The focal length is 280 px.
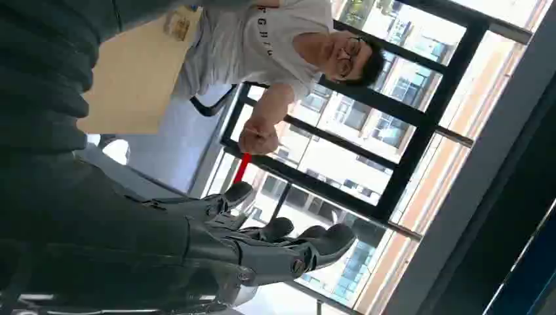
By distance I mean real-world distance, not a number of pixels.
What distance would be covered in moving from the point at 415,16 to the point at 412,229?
2.659 m

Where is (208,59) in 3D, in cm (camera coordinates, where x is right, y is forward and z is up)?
(-27.1, 109.3, 38.7)

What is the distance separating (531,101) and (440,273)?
7.058ft

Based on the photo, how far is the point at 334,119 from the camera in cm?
372.1

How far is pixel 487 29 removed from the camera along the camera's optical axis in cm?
327.3

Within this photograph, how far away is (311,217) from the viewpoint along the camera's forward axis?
3903mm

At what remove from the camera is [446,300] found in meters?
3.226

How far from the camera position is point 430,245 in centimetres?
322.5

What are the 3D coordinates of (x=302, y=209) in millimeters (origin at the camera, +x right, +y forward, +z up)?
(332, 3916, -680)

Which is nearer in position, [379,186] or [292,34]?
[292,34]

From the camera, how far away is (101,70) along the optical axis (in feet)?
1.760

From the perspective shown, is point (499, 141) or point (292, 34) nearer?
point (292, 34)

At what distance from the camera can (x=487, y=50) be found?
3.326 m

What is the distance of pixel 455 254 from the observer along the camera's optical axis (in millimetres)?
3190

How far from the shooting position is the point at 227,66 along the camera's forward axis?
1114 millimetres

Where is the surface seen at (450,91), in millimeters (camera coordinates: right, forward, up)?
(2071, 3398, 822)

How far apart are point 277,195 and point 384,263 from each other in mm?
1682

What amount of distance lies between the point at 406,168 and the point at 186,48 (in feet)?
11.104

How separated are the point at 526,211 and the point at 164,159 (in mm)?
3814

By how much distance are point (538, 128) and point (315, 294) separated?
10.677 ft

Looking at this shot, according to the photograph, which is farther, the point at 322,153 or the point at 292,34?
the point at 322,153
